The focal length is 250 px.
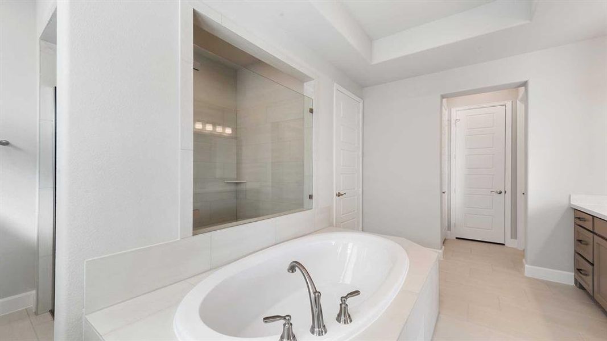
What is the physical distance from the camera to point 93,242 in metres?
1.08

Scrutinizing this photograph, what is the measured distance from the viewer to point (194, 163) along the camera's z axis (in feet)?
5.16

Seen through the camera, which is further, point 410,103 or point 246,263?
point 410,103

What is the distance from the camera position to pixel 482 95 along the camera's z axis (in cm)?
397

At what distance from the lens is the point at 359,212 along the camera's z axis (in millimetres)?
3537

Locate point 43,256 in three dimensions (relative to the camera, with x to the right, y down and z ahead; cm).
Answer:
(-177, 59, 169)

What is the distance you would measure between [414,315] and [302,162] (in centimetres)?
168

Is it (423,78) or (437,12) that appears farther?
(423,78)

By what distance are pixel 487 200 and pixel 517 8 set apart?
2.80 meters

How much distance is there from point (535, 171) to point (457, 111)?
1855mm

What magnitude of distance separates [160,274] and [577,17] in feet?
11.6

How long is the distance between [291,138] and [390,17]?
60.5 inches

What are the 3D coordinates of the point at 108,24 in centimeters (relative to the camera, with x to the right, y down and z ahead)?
(-89, -67, 113)

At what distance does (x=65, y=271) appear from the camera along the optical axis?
100 centimetres

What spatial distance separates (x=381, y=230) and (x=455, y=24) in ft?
8.33

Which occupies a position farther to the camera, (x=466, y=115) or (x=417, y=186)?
(x=466, y=115)

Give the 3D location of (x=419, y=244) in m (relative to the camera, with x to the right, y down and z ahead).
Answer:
(1.52, 0.97, 3.25)

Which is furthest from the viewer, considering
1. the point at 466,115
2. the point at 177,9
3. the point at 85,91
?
the point at 466,115

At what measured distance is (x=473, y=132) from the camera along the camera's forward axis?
402cm

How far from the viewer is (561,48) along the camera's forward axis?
246 centimetres

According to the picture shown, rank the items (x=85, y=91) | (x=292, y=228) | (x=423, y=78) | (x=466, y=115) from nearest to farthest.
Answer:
(x=85, y=91) < (x=292, y=228) < (x=423, y=78) < (x=466, y=115)

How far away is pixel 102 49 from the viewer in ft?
3.64

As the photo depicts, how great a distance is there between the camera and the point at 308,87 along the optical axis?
2.62 m
